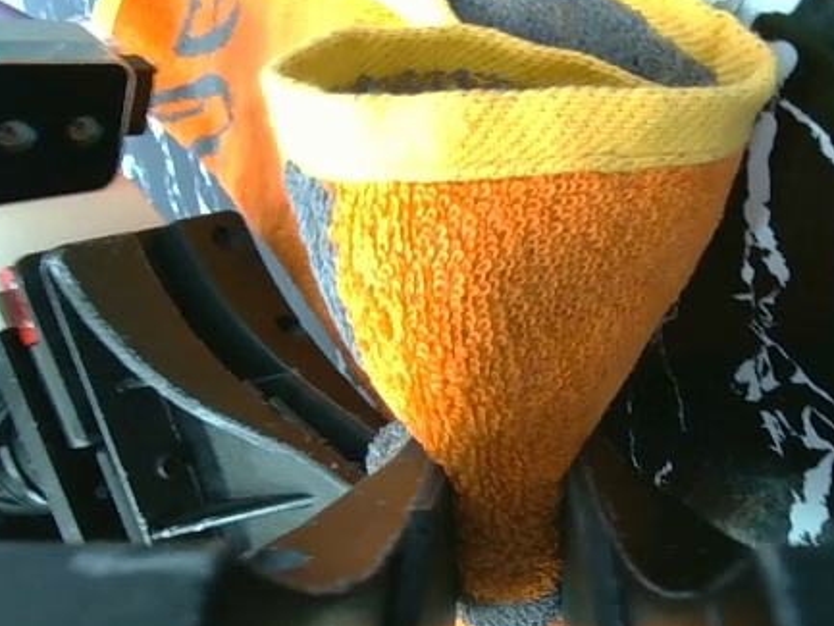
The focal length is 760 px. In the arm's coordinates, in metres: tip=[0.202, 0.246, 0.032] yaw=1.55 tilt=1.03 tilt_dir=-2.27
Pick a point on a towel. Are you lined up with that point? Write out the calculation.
Towel: at (476, 118)
Where the gripper would land if lowered straight down: (585, 392)
Error right in the picture ≈ 0.038 m (measured parallel to the ground, though from here the point appears left of the landing spot)
Error up in the picture ≈ 0.059 m
Picture right, in the arm's axes = (cos(yaw), sin(yaw)) = (cos(1.55), sin(1.55)) = (0.021, 1.000)
Picture up, in the arm's axes = (-sin(yaw), cos(yaw)) = (-1.000, 0.021)
Move = error right × picture right + error up × picture up = 0.038 × (0.021, 1.000) + 0.059 × (-1.000, 0.021) = (-0.058, 0.039) m
Target = tip + move = (0.202, 0.246) + (-0.058, 0.039) = (0.144, 0.285) m
Length of the move = √((-0.058)² + 0.039²) = 0.070 m
Lined up (within 0.02 m)? 0.070 ≥ 0.02, so no
